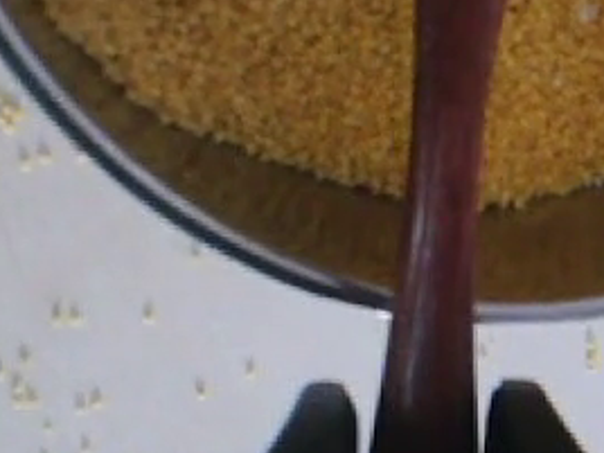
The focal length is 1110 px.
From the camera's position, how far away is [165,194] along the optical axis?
4.55 inches

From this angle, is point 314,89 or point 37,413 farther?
point 37,413

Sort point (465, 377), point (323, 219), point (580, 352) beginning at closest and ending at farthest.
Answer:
point (465, 377), point (323, 219), point (580, 352)

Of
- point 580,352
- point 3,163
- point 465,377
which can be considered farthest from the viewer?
point 580,352

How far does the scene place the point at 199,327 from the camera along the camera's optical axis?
195mm

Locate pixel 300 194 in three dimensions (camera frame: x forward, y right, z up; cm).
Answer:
(13.6, 0.0, 0.4)

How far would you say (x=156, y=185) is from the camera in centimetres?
11.5

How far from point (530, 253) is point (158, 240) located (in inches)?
2.83

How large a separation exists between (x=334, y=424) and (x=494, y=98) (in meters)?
0.054

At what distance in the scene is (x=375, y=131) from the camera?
0.460 feet

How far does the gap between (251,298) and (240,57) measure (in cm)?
7.2

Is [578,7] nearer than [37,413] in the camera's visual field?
Yes

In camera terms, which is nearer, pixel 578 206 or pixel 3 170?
pixel 578 206

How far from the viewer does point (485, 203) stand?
14.8 centimetres

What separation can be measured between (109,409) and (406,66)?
0.302 feet

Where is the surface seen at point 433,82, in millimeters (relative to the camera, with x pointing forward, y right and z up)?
(106, 13, 14)

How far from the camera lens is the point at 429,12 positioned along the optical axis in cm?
10.7

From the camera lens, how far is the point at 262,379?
0.202 meters

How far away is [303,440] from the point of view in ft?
0.335

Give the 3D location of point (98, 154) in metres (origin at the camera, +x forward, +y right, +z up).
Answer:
(0.113, -0.020, 0.007)

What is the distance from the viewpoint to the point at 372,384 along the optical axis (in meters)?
0.207

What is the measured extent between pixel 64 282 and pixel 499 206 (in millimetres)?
77

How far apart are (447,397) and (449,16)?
36mm
